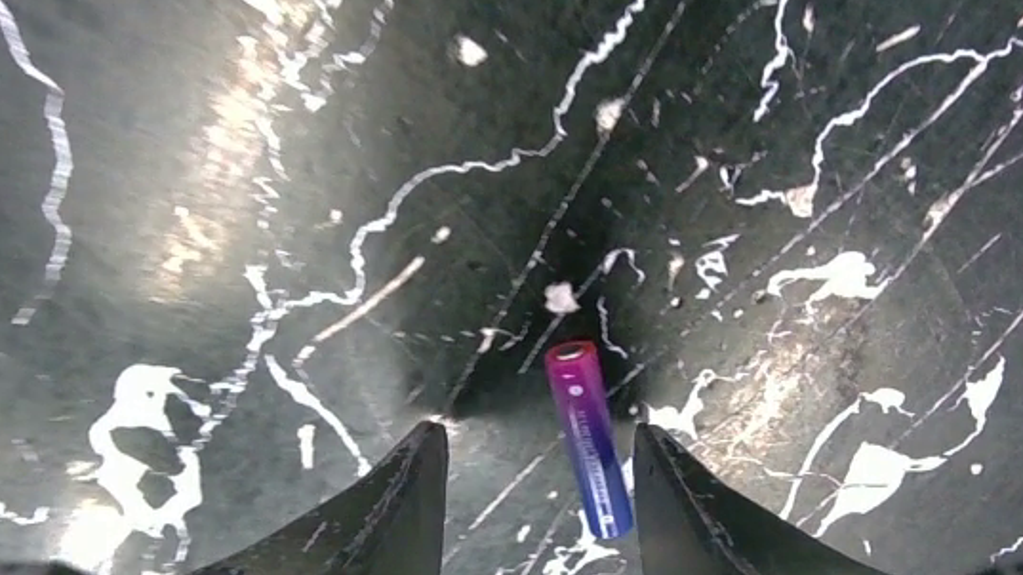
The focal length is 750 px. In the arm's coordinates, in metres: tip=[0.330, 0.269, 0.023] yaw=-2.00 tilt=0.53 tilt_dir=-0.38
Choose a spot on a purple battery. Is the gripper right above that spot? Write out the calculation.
Purple battery: at (572, 362)
Spot straight below the gripper: (545, 421)
Offset right in the picture: about 0.006 m
Offset up in the picture: about 0.017 m
Picture right, in the arm's axes = (cos(yaw), sin(yaw)) = (cos(-2.00), sin(-2.00)) = (-0.416, -0.909)
Picture up, in the arm's axes = (-sin(yaw), cos(yaw)) = (0.909, -0.416)
Move = offset right * picture right + offset up * picture up = 0.006 * (-0.416, -0.909) + 0.017 * (0.909, -0.416) = (0.013, -0.013) m
Goal = tip + move = (0.330, 0.269) + (0.013, -0.013) = (0.343, 0.256) m
Distance to move = sqrt(0.013^2 + (-0.013)^2) = 0.018 m
Lined up (within 0.02 m)? 0.018 < 0.02, so yes
